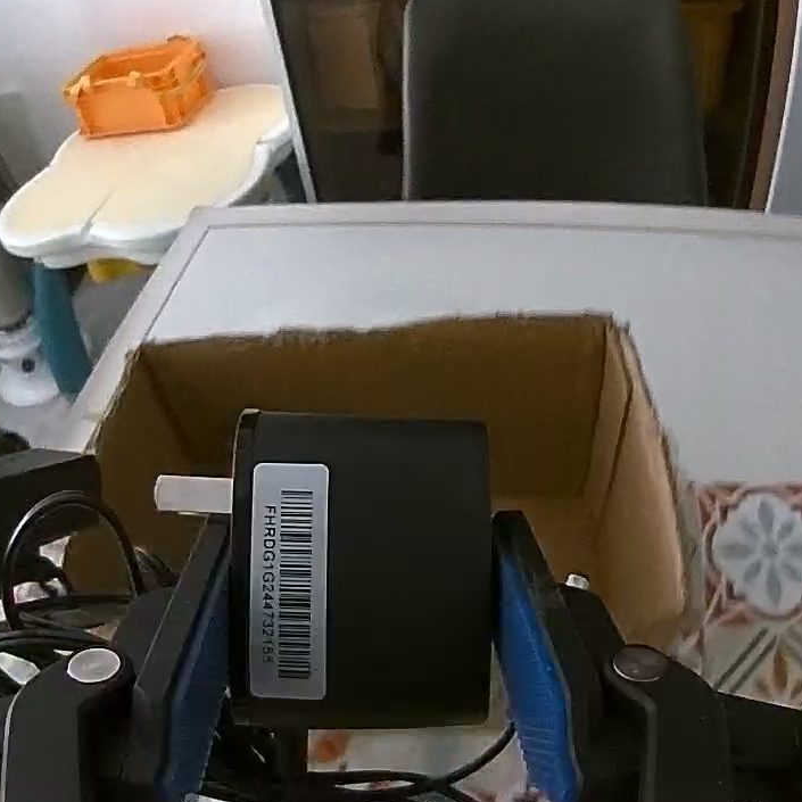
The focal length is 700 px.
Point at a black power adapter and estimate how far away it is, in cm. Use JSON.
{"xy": [372, 573], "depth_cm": 10.3}
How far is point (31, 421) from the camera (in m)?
1.588
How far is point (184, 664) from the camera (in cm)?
8.0
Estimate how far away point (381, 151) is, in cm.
134.3
